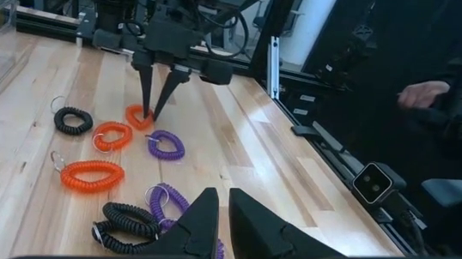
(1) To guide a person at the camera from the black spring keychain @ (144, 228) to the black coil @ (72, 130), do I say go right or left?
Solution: Left.
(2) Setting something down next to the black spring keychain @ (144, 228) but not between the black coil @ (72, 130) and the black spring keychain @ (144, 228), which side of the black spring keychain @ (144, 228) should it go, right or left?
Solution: Right.
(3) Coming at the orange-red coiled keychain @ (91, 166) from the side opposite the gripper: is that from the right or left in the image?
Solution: Left.
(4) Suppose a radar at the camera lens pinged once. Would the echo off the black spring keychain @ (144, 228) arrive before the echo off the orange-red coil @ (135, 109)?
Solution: Yes.
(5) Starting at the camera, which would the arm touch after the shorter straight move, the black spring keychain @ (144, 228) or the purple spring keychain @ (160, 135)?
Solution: The black spring keychain.
